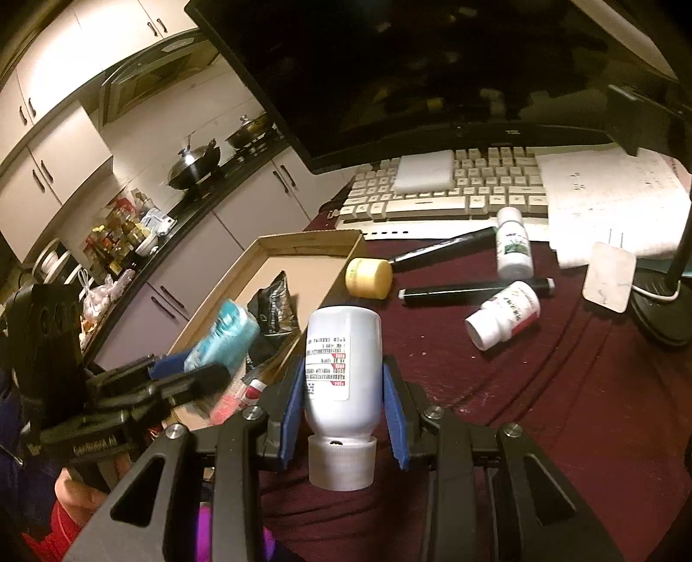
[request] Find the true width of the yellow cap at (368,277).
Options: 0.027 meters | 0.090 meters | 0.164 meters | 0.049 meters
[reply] 0.049 meters
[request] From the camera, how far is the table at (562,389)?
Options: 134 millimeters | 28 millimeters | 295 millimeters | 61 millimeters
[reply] 134 millimeters
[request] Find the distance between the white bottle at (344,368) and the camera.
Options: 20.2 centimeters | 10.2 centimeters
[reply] 10.2 centimeters
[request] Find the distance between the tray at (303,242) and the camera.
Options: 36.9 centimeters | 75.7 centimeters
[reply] 36.9 centimeters
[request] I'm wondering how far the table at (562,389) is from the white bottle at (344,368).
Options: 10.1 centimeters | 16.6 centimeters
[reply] 16.6 centimeters
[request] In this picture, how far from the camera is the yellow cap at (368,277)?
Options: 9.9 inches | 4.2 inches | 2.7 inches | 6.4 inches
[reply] 9.9 inches
